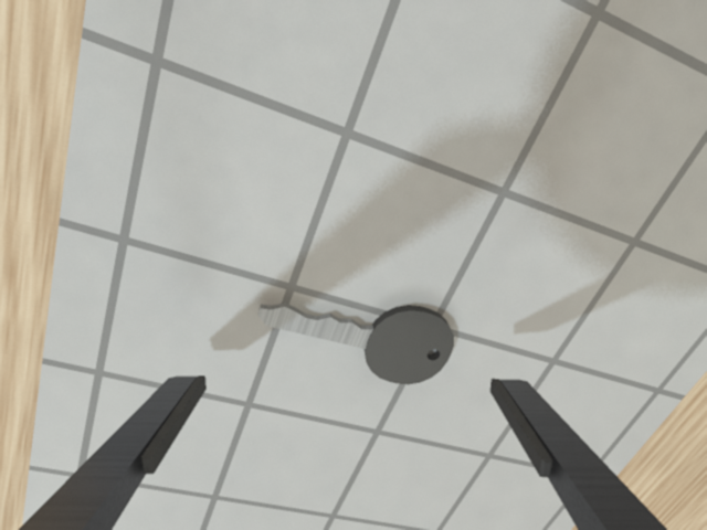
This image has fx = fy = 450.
Where's the surface at (24,384) relative to the claw, left or right?

The surface at (24,384)? left.

Along the tool's pointing axis, how far past the tip is the key?

Something like 13 millimeters.

what is distance of the surface at (703,320) to the camera

I'd estimate 141 millimeters.

How close are the fingertips to the surface at (315,354), distance-wise?

I'd put it at 19 millimeters.

Determine if the end effector, advanced 24 millimeters along its pointing direction, would still be short of the surface at (24,384). (yes/no)

no

